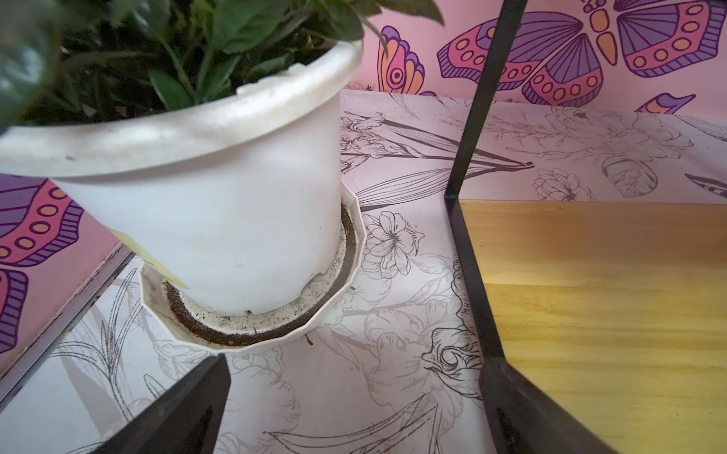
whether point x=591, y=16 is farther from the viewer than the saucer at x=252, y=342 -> yes
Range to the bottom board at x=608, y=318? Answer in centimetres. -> Roughly 17.5 cm.
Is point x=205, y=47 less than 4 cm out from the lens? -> no
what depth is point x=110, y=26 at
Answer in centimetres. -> Depth: 6.4 cm.
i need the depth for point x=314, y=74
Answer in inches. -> Its depth is about 3.5 in.
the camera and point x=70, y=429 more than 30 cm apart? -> no
